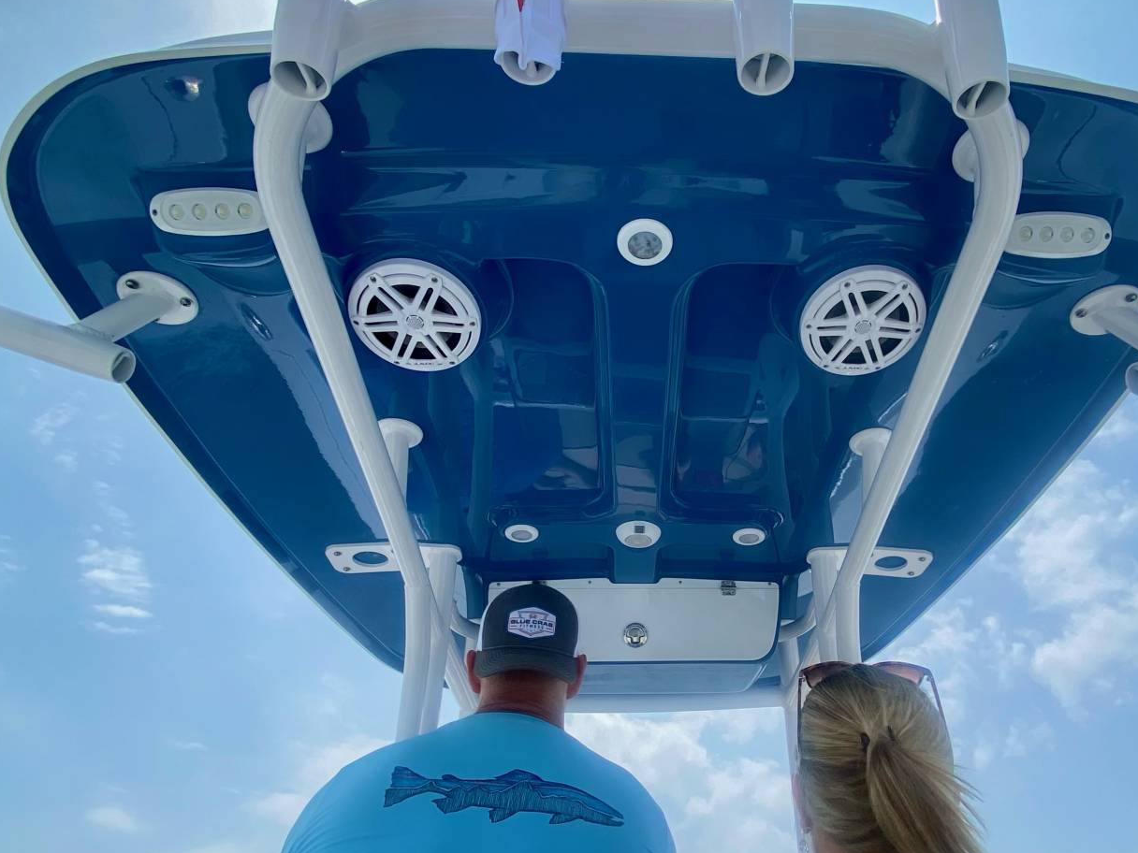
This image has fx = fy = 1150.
Q1. Is it the spot at (x=436, y=411) or the spot at (x=668, y=260) that's farther from the camera? Answer in JSON.
A1. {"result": "spot at (x=436, y=411)"}

Q2. depth of the man's black baseball cap @ (x=529, y=632)
(Unit: meters) Answer in JSON.
A2. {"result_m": 1.72}

Q3. Less than 2 metres between the lens and the spot at (x=843, y=787)? Answer in JSON.
A3. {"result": true}

Q4. Tell me the distance between the camera and the spot at (x=1067, y=247). (Unit: meters) Answer in JSON.
A4. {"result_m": 1.47}

